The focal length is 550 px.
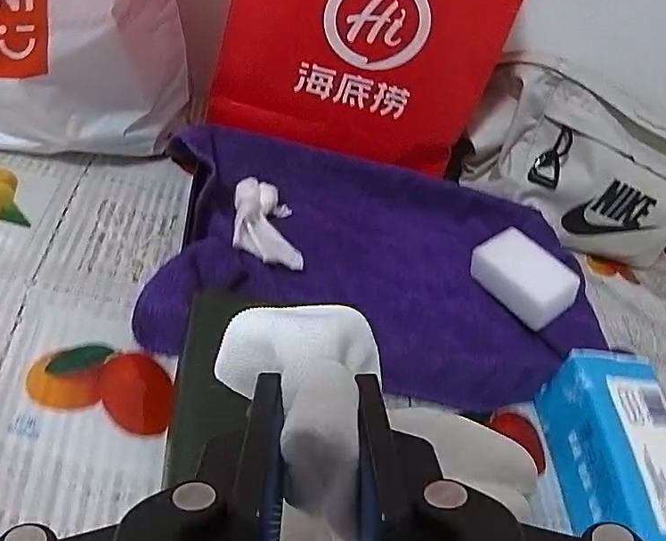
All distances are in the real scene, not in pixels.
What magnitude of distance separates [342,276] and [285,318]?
0.263 meters

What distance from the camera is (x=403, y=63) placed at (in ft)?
1.401

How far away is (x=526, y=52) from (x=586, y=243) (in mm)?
217

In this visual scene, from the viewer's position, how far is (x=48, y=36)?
0.970 ft

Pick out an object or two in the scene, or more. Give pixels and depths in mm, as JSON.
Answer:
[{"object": "red paper bag", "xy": [368, 16], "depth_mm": 396}, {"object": "blue box", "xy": [627, 451], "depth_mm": 290}, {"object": "grey Nike bag", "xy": [590, 187], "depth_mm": 510}, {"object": "small white cloth", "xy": [266, 223], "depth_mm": 391}, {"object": "white sponge block", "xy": [525, 276], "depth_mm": 412}, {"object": "purple towel", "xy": [396, 293], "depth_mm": 408}]

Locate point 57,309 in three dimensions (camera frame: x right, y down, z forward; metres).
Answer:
(-0.164, 0.024, 0.298)

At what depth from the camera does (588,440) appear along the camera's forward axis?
30.9 centimetres

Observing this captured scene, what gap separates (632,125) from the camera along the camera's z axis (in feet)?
1.645

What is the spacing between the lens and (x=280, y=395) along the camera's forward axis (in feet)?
0.373

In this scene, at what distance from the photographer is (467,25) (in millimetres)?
407

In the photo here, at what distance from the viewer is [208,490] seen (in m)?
0.076

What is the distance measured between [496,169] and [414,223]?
119mm

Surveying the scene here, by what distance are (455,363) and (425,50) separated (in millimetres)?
254

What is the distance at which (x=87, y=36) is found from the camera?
0.995ft

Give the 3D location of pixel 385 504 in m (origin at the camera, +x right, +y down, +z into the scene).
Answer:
(0.008, 0.034, 0.074)

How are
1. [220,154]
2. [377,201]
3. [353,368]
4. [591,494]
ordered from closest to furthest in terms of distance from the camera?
[353,368]
[591,494]
[220,154]
[377,201]

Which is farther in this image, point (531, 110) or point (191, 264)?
point (531, 110)

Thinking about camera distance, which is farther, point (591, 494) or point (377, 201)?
point (377, 201)
